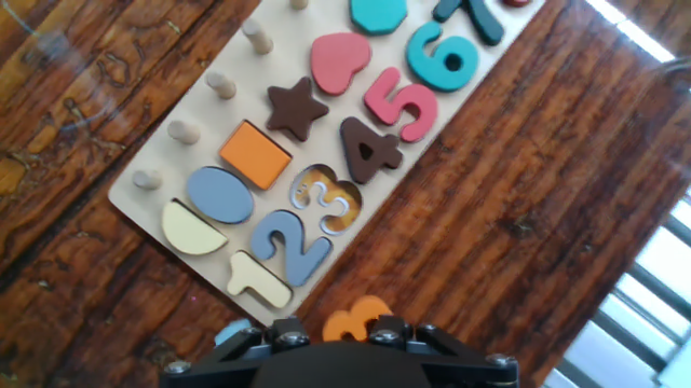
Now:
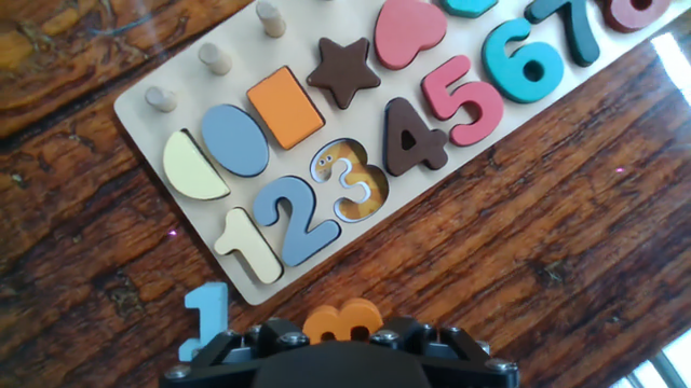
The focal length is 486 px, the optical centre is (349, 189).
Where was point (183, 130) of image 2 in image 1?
[173, 200]
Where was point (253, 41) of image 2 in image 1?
[211, 107]
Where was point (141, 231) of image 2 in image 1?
[162, 296]
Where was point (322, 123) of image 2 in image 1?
[289, 158]
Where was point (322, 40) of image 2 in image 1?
[269, 89]
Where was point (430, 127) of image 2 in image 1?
[381, 134]
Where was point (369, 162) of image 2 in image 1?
[339, 178]
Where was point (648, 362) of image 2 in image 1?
[625, 274]
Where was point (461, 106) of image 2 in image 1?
[402, 109]
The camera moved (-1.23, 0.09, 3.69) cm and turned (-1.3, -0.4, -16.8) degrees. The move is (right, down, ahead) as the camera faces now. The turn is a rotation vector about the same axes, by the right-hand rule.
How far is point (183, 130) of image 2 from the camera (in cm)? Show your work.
Match in image 1: (173, 200)
Lens distortion: small
Corrected for the turn = (173, 200) rotated by (1.3, 0.4, 16.8) degrees = (183, 138)
Parallax in y = 138 - 130 = 8 px, too small to triangulate
Depth: about 27.5 cm
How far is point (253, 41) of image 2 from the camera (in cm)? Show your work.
Match in image 1: (211, 107)
Lens distortion: small
Corrected for the turn = (211, 107) rotated by (1.3, 0.4, 16.8) degrees = (245, 60)
Parallax in y = 60 - 41 = 19 px
Pixels from centre = 60 - 189 = -129 px
Depth = (focal length * move down - pixels from centre * move ahead) / parallax = (486 * 0.09 - (-129) * 3.69) / 19 = (43.74 - (-476.01)) / 19 = 519.75 / 19 = 27.4 cm
